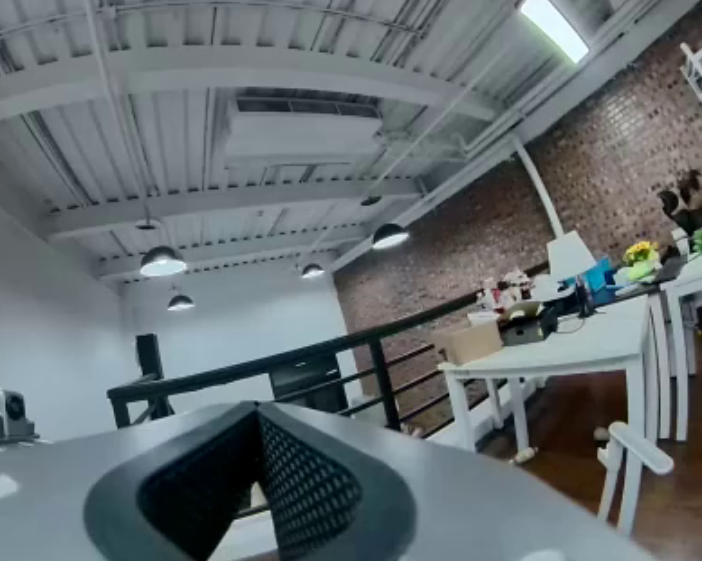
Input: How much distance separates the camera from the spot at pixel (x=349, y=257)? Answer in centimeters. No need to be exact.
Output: around 672 cm
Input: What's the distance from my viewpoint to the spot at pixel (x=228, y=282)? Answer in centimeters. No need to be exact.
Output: around 588 cm
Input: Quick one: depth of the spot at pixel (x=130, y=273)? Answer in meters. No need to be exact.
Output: around 3.73 m
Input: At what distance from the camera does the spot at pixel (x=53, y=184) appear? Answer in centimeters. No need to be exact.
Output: around 158 cm
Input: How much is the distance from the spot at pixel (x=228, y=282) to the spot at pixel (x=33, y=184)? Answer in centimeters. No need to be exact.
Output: around 459 cm
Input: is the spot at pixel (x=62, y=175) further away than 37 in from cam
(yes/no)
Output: yes
